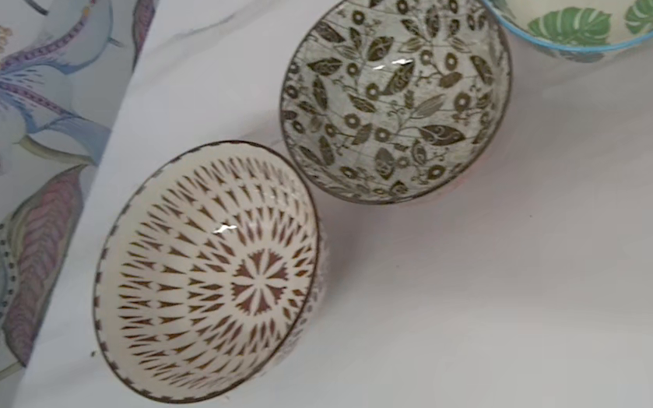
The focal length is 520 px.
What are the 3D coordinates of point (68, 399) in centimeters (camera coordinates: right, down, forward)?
(-13.6, 10.2, 34.2)

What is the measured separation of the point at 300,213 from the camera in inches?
11.19

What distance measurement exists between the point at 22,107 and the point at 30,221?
7.6 cm

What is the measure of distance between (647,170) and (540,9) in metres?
0.107

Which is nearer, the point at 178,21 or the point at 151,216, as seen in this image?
the point at 151,216

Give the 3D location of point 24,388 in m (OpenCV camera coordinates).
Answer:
(-0.165, 0.099, 0.359)

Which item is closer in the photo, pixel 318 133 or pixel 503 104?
pixel 503 104

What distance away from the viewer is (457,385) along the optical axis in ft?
0.808

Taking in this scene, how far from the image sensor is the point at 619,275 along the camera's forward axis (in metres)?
0.227

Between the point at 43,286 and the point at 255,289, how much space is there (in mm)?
226

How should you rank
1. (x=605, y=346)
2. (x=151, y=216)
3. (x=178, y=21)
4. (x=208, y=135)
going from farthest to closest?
(x=178, y=21), (x=208, y=135), (x=151, y=216), (x=605, y=346)

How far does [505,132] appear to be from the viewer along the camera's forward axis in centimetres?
27.7

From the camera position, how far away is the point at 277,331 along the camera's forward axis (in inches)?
10.97

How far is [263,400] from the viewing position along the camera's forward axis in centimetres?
28.9

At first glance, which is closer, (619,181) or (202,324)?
(619,181)

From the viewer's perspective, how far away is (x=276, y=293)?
0.955 feet

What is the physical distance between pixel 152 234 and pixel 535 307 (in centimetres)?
19.7

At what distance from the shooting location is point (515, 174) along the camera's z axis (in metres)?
0.266

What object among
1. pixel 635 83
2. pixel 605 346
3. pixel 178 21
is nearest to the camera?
pixel 605 346

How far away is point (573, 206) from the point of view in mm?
247

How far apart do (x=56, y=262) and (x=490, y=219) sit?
1.123 ft

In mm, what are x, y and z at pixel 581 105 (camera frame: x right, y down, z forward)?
(139, -51, 262)

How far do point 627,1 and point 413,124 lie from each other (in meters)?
0.137
